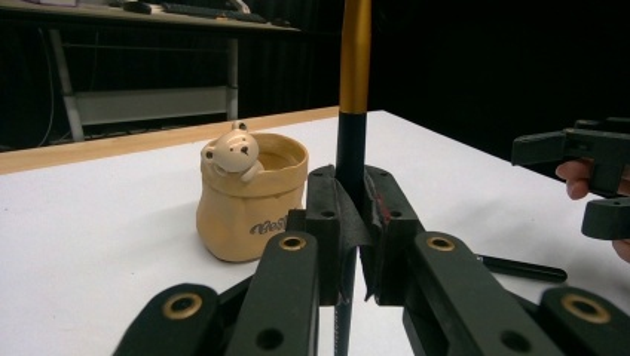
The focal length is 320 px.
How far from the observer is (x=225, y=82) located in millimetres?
1735

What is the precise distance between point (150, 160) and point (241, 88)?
1.795 m

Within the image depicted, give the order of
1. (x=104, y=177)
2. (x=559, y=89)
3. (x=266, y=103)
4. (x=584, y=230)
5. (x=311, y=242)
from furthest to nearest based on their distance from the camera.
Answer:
(x=266, y=103), (x=559, y=89), (x=104, y=177), (x=584, y=230), (x=311, y=242)

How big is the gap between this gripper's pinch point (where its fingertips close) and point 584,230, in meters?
0.167

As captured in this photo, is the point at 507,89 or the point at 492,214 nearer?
the point at 492,214

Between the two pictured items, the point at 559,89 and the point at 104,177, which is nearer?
the point at 104,177

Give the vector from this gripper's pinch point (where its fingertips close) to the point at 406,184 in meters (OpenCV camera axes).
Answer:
(0.102, 0.001, 0.280)

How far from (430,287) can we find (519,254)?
11.69 inches

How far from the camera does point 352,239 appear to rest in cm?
8.0

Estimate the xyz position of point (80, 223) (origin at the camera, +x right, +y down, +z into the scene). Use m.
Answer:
(-0.188, 0.037, 0.258)

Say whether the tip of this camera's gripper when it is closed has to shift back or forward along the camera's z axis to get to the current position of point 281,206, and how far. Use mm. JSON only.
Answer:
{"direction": "forward", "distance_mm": 121}

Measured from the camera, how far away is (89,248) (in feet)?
0.774

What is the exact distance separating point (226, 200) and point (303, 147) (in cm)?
7.3

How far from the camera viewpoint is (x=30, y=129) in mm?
1303

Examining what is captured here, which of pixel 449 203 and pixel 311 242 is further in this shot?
pixel 449 203

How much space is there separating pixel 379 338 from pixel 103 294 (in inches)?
7.03

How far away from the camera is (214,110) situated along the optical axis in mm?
1755

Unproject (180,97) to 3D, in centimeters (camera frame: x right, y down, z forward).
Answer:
(-67.2, -40.7, 161.2)

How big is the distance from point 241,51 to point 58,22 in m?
1.194

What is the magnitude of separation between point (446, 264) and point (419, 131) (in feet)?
1.799

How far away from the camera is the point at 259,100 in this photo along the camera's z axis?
87.56 inches

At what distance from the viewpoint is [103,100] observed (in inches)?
55.53

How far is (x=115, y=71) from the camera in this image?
140.0 centimetres

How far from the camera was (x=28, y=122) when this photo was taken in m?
1.287

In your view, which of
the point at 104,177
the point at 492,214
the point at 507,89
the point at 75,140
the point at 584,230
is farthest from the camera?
the point at 75,140

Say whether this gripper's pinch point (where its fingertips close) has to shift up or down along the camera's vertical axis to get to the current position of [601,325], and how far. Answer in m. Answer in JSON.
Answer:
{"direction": "down", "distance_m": 0.017}

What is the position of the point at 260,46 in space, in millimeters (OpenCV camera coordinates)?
(-344, -848, 2068)
